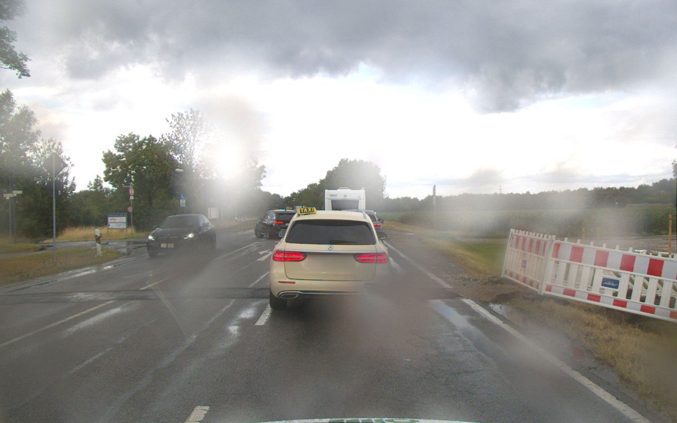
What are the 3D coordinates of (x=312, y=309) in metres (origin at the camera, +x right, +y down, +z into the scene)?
(-0.42, 1.30, 7.63)

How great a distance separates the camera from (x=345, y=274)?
770 centimetres

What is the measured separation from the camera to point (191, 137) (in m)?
60.2

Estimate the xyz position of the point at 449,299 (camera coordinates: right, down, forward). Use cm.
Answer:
(180, 150, 977)

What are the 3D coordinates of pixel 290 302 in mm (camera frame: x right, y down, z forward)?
(-724, 1234, 7758)

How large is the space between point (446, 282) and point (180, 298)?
5.42 metres

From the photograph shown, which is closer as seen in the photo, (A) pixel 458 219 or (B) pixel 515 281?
(B) pixel 515 281

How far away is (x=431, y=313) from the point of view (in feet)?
28.3

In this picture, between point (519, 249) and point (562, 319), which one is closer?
point (562, 319)

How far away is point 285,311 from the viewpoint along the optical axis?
26.9ft

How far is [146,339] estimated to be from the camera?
6.68 metres

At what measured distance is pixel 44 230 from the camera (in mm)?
60098

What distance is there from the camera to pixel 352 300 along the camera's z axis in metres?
7.61

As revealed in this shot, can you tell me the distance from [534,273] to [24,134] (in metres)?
21.0

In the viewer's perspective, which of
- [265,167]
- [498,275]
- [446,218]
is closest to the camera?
[498,275]

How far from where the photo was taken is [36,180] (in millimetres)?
58931

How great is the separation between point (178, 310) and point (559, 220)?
39.3 meters

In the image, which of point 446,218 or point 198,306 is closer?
point 198,306

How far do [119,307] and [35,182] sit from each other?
57429mm

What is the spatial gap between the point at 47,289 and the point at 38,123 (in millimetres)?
13669

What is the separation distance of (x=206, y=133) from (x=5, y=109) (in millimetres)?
37620

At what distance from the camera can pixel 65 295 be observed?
1060 cm

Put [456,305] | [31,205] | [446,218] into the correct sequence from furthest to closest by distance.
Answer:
1. [31,205]
2. [446,218]
3. [456,305]
